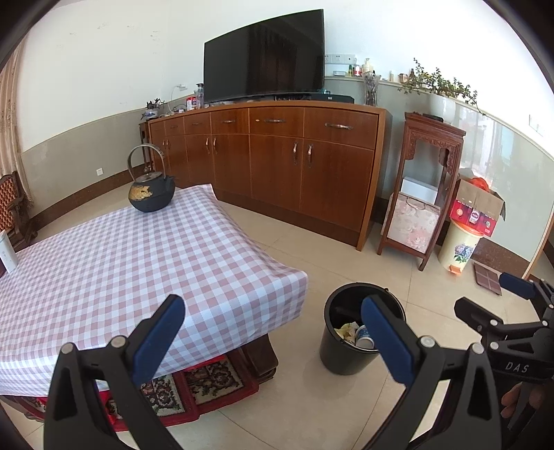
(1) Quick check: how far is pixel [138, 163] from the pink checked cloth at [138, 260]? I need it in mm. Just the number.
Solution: 2741
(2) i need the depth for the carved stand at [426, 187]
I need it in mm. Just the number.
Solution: 925
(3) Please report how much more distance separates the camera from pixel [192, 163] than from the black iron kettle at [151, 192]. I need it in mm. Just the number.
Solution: 1202
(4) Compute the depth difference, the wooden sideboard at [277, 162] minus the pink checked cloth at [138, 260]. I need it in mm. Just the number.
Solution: 834
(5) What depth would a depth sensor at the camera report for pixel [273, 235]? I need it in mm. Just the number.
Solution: 1260
